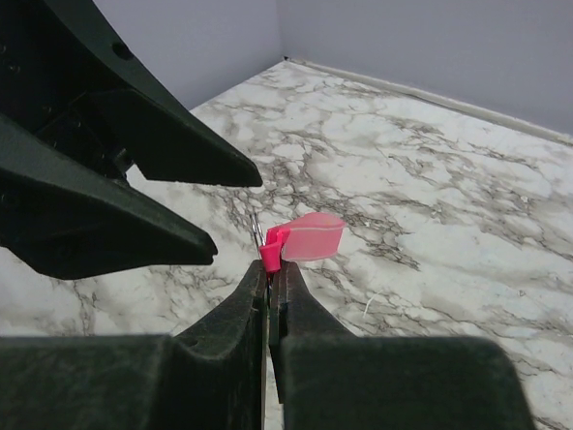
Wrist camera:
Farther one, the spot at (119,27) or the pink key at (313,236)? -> The spot at (119,27) is farther.
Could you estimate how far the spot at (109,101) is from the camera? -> Close to 6 inches.
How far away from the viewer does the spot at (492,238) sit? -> The spot at (492,238) sits about 17 inches away.
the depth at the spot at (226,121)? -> It's about 28 inches away.
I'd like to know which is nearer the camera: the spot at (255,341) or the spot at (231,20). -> Should be the spot at (255,341).
